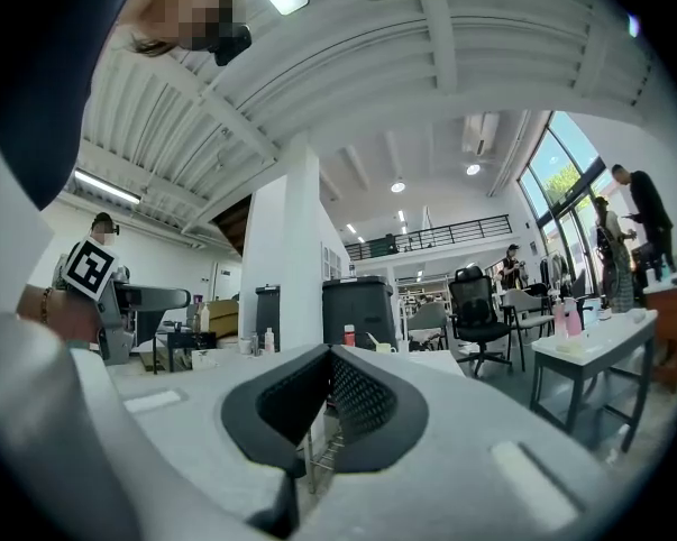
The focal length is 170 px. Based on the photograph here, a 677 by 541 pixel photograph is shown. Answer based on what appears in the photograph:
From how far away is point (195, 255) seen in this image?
3.37 meters

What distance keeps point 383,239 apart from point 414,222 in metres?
1.51

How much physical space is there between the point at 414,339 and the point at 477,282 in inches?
41.42

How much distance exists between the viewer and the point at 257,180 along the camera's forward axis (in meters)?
1.81

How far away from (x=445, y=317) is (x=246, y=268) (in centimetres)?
220.4

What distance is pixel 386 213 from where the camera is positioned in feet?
21.48

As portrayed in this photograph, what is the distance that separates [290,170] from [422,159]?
5.97m

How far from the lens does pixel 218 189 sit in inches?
82.86

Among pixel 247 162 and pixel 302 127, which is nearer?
pixel 302 127

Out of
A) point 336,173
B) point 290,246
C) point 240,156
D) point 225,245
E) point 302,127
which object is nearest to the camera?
point 290,246

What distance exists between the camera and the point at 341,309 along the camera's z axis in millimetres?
1280

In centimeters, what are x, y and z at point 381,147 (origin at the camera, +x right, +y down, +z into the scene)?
(150.2, -423.6, 495.9)

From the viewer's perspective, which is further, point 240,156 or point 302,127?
point 240,156

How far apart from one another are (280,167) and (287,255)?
46.41 inches

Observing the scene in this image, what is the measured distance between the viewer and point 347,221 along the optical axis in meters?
7.19

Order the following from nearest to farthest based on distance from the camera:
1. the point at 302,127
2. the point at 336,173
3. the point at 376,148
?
the point at 302,127
the point at 376,148
the point at 336,173

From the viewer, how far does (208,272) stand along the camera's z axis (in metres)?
3.62

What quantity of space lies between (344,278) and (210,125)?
2.09 meters

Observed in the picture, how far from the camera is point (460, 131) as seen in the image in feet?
12.13

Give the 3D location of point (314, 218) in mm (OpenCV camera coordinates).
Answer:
(-198, -440, 1375)

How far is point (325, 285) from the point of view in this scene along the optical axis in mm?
1325

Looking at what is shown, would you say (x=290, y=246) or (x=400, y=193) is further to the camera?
(x=400, y=193)

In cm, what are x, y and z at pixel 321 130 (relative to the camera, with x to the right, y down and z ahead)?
(-16.5, -141.9, 140.7)
